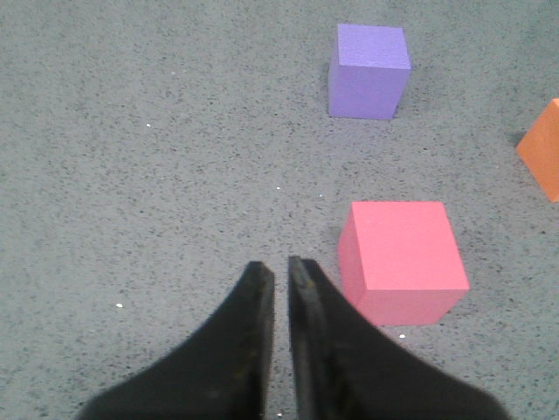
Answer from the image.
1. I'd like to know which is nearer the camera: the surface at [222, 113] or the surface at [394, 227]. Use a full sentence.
Looking at the surface at [222, 113] and the surface at [394, 227], the camera sits closer to the surface at [394, 227].
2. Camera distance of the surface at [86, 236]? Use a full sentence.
The camera sees the surface at [86, 236] at a depth of 319 mm.
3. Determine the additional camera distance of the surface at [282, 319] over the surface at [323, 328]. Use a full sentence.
The depth offset of the surface at [282, 319] relative to the surface at [323, 328] is 222 mm.
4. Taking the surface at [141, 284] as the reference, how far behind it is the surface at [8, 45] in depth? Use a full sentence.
From the viewpoint, the surface at [8, 45] is farther than the surface at [141, 284] by approximately 149 mm.
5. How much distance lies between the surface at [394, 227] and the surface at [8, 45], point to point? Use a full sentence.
Going straight from the surface at [394, 227] to the surface at [8, 45] covers 434 mm.
